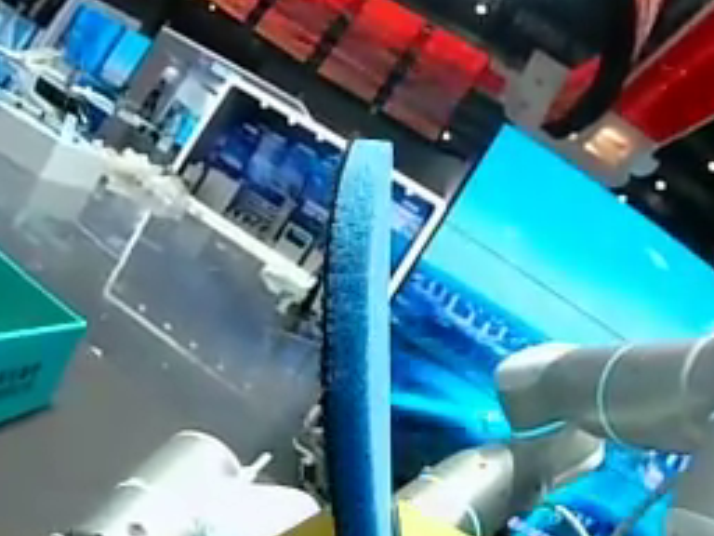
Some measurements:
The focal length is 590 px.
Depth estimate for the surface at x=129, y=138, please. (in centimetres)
About 625.0 cm.
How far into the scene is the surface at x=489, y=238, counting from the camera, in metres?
Roughly 2.203 m.
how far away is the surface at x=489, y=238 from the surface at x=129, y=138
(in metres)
~5.266 m
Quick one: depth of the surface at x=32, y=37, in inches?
Roughly 194.3 in from the viewpoint.
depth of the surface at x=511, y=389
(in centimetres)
Close to 64.6 cm.
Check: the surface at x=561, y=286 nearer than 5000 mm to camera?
Yes.
